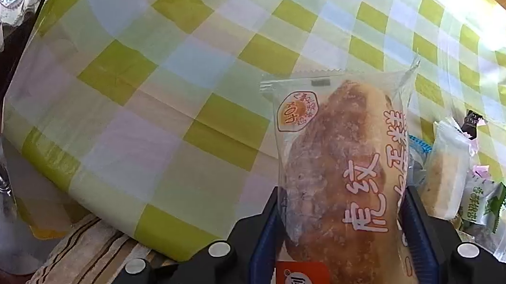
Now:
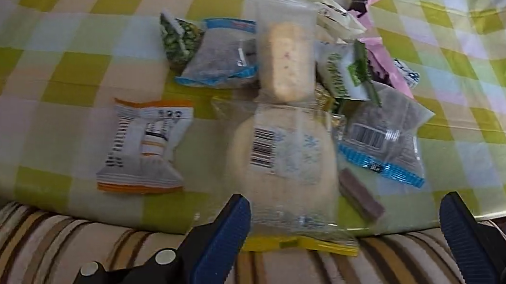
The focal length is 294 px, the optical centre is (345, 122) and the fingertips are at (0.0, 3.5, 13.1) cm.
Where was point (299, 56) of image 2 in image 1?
[456, 185]
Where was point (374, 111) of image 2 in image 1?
[487, 234]
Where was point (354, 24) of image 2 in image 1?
[467, 146]
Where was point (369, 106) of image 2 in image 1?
[484, 229]
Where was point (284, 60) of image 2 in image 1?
[446, 186]
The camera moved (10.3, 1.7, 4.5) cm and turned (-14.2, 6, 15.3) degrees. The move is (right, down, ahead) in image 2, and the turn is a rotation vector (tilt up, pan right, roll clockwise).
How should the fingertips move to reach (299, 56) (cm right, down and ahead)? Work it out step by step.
Match in image 1: (456, 185)
Lens distortion: too large to triangulate
Depth by eye ≈ 19.9 cm
Right of the camera ≈ -3.2 cm
Down from the camera ≈ -4.6 cm
From the fingertips = (right, down, depth) - fingertips = (-3.2, -4.6, 19.9) - (0.0, 3.5, 13.1) = (-3.2, -8.1, 6.8) cm
Between the fingers? no
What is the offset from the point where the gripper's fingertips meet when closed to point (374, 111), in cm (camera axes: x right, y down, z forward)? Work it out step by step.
Match in image 1: (487, 234)
Lens distortion: too large to triangulate
Depth by eye ≈ 22.8 cm
Right of the camera = (x - centre x) × depth / focal length = (374 - 345) × 22.8 / 294 = 2.2 cm
Down from the camera = (y - centre y) × depth / focal length = (111 - 122) × 22.8 / 294 = -0.9 cm
From the fingertips = (right, down, depth) - fingertips = (2.2, -0.9, 22.8) - (0.0, 3.5, 13.1) = (2.2, -4.4, 9.7) cm
Between the fingers? no
